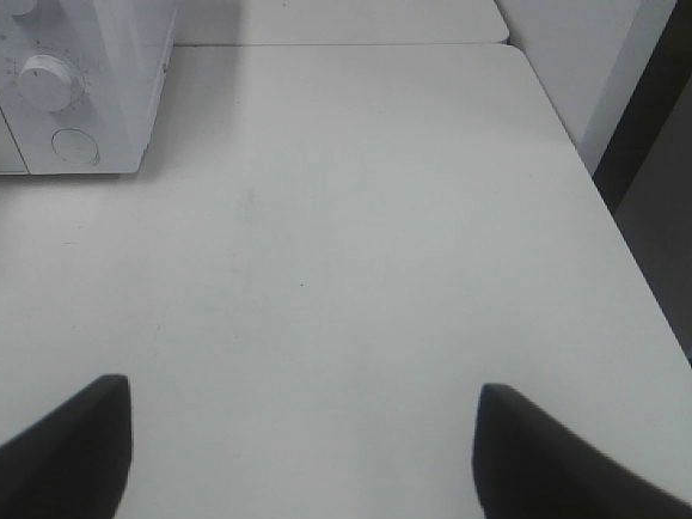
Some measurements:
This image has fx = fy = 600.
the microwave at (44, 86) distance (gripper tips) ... 38.9 centimetres
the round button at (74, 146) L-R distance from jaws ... Left by 18.0 centimetres
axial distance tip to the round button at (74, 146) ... 38.4 centimetres
